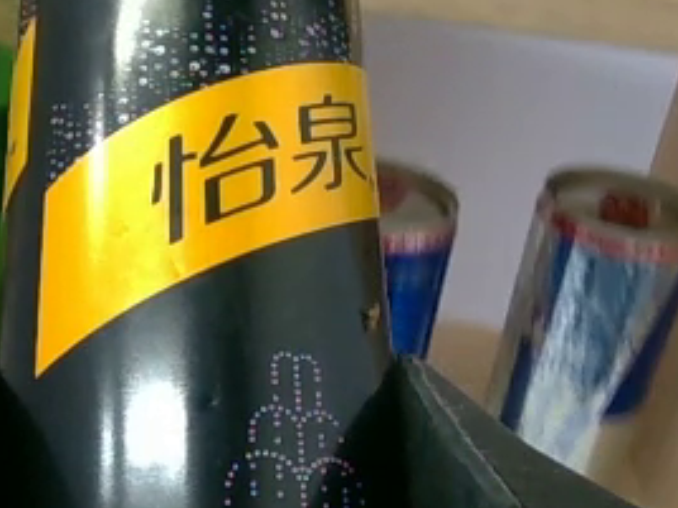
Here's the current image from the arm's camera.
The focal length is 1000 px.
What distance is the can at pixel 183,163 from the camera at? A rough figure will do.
5in

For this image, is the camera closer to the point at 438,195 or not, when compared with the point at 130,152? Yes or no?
no

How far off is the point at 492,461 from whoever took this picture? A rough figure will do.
4in

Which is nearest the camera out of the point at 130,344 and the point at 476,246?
the point at 130,344

